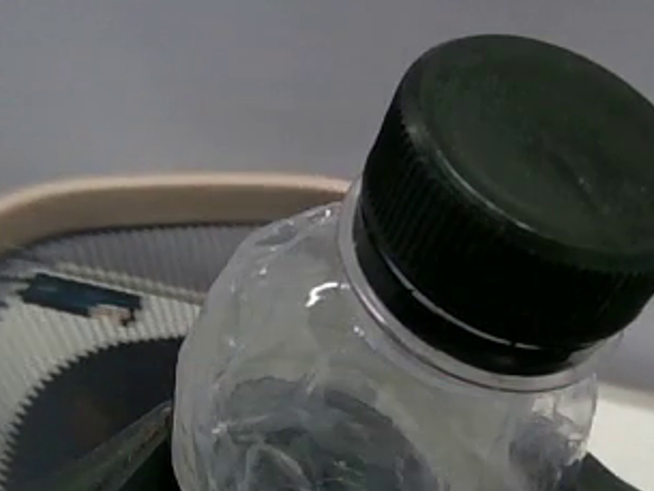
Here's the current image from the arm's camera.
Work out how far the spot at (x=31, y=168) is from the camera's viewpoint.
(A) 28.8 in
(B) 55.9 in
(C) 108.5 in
(A) 28.8 in
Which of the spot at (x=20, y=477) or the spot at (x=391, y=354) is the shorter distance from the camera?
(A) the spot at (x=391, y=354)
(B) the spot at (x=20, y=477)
(A) the spot at (x=391, y=354)
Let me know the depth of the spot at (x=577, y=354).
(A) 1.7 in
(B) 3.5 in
(B) 3.5 in
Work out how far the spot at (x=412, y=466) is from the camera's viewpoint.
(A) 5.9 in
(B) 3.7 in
(B) 3.7 in
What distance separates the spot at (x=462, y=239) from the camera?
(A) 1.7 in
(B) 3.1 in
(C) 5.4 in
(B) 3.1 in
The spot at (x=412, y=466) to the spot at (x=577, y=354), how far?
0.9 in
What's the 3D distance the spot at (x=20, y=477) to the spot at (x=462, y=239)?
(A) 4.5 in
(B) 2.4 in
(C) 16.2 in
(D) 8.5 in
(C) 16.2 in
